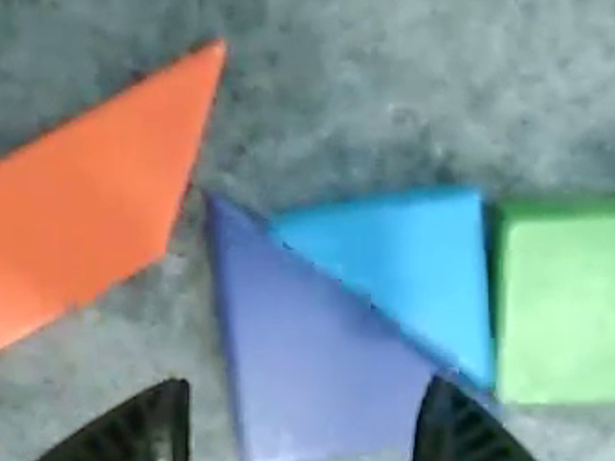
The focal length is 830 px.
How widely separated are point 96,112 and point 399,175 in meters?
0.052

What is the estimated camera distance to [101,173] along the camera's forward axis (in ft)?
0.409

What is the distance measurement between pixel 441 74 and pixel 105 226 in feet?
0.201

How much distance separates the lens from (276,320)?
13.6cm

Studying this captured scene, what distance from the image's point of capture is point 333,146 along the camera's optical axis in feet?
0.460

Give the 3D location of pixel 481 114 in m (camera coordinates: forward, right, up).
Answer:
(0.144, 0.030, 0.020)

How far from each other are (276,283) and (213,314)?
0.015 metres

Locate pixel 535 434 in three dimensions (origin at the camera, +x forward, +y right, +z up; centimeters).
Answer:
(16.0, 4.3, -3.9)

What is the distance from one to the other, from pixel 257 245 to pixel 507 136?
48mm

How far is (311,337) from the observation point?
137 mm

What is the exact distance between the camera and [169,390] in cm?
11.3

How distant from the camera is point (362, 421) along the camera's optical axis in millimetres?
143

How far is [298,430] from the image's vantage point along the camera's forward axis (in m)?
0.143

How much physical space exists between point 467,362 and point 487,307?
0.010m

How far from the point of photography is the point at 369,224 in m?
0.134

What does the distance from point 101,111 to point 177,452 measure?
52 mm

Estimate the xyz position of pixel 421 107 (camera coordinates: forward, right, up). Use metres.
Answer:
(0.142, 0.019, 0.021)

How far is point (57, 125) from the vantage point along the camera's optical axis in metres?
0.128
